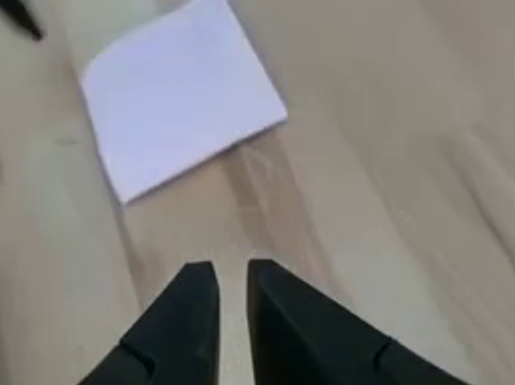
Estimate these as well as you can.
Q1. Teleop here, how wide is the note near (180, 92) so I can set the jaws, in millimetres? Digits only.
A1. 74

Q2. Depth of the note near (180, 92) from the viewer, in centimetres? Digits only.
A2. 26.7

